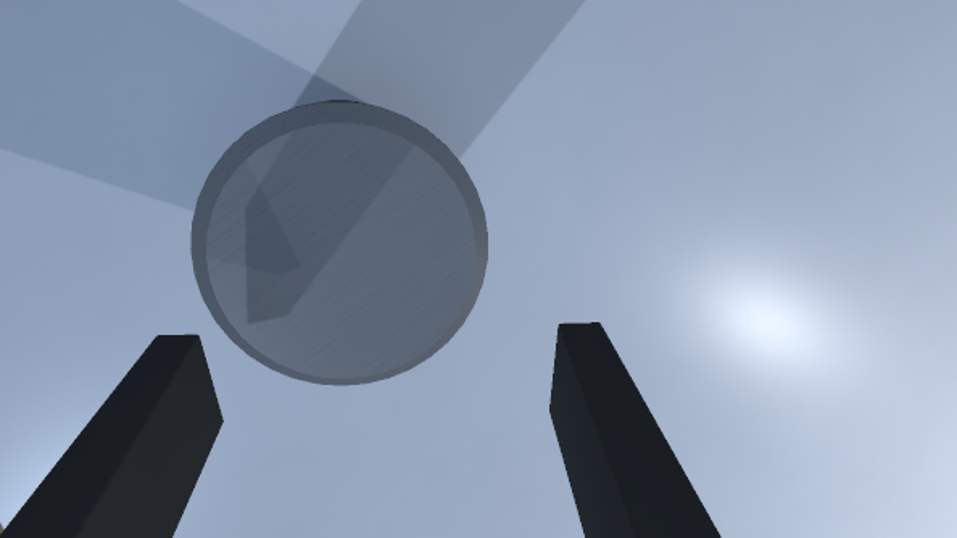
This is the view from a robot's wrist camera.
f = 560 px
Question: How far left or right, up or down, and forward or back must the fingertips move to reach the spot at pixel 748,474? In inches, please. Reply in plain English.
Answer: 8 inches right, 8 inches down and 5 inches forward.

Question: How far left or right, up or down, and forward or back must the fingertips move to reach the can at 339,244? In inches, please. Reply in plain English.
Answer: 0 inches left, 1 inch up and 1 inch forward.

